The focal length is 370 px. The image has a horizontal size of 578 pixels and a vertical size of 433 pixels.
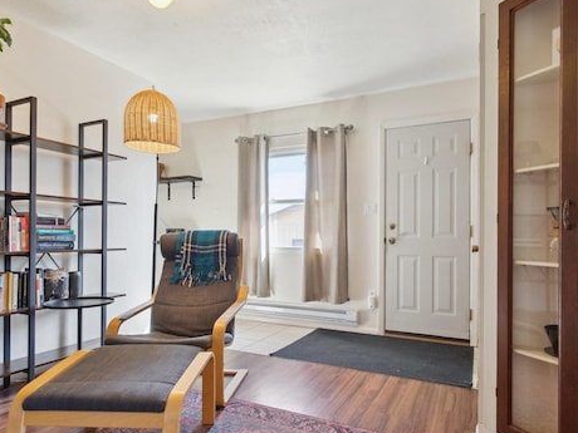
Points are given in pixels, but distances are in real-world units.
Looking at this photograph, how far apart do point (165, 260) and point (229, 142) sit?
7.19ft

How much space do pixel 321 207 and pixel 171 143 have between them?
1811 mm

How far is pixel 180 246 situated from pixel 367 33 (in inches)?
79.3

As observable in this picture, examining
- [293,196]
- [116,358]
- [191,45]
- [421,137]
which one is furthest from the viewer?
[293,196]

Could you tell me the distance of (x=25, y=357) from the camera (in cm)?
254

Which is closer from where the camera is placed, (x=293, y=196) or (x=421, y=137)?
(x=421, y=137)

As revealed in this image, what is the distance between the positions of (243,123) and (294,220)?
132 centimetres

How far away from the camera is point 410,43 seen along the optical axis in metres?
2.80

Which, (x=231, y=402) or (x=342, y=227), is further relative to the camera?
(x=342, y=227)

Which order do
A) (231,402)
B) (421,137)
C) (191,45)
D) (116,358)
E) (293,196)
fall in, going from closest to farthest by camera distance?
(116,358)
(231,402)
(191,45)
(421,137)
(293,196)

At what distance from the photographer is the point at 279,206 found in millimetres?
4267

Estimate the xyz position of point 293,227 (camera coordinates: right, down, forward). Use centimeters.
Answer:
(6, 13, 420)

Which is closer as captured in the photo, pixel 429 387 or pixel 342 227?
pixel 429 387

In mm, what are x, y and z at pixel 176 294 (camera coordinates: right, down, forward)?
(-754, 530, 2546)

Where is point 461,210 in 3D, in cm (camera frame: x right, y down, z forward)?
(157, -5, 330)

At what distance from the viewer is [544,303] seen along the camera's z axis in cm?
146

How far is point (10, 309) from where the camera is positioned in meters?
2.29

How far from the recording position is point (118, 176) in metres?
3.28

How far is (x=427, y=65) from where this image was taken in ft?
10.4

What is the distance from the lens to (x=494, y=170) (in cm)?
155

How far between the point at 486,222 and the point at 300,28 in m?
1.86

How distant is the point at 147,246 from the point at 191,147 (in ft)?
5.70

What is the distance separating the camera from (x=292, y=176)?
4212 millimetres
